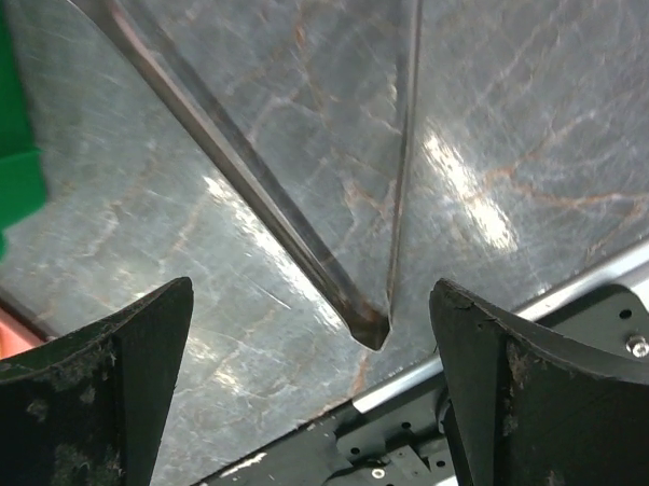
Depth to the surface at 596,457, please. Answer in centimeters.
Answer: About 6.7 centimeters from the camera.
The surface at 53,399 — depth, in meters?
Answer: The surface at 53,399 sits about 0.070 meters away.
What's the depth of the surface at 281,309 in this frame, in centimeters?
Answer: About 25.5 centimeters.
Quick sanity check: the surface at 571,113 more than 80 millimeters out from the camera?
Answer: yep
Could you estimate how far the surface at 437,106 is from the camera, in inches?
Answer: That's 8.1 inches.
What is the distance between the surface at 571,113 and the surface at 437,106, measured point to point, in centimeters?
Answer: They're about 6.4 centimeters apart.
